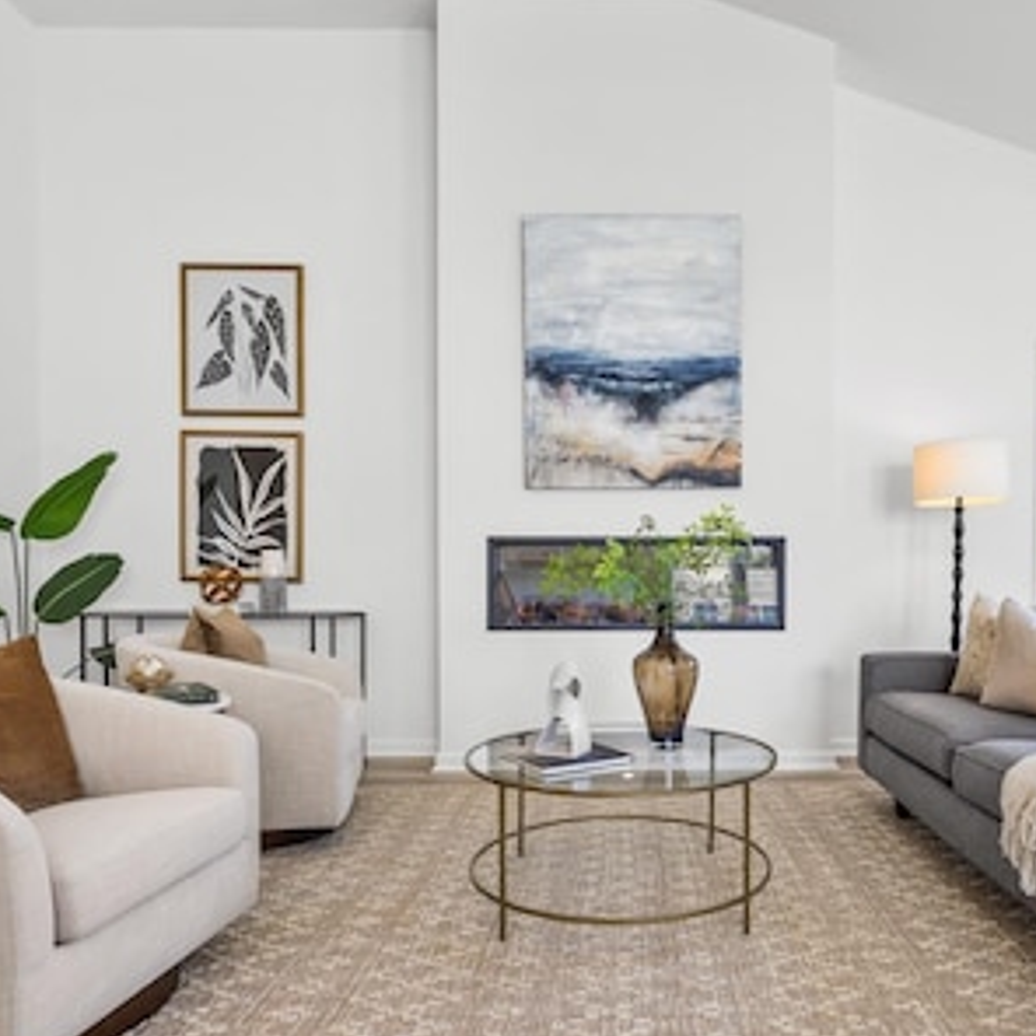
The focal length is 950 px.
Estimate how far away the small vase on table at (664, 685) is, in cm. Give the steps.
Endpoints: (654, 633), (683, 740)
Actual size ~ 32.0 cm
Apparent size = sqrt((683 - 654)**2 + (740 - 633)**2) = 111 px
Depth = focal length * actual size / apparent size = 950 * 32.0 / 111 = 273.9 cm
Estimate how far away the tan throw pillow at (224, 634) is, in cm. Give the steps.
Endpoints: (182, 636), (268, 653)
Actual size ~ 31.3 cm
Apparent size = sqrt((268 - 182)**2 + (653 - 636)**2) = 88 px
Depth = focal length * actual size / apparent size = 950 * 31.3 / 88 = 337.9 cm
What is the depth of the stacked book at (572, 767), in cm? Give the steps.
Endpoints: (523, 770), (632, 758)
Actual size ~ 28.9 cm
Apparent size = sqrt((632 - 523)**2 + (770 - 758)**2) = 110 px
Depth = focal length * actual size / apparent size = 950 * 28.9 / 110 = 249.6 cm
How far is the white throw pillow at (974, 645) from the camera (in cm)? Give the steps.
Endpoints: (986, 594), (966, 697)
Actual size ~ 39.1 cm
Apparent size = sqrt((986 - 966)**2 + (697 - 594)**2) = 105 px
Depth = focal length * actual size / apparent size = 950 * 39.1 / 105 = 353.8 cm
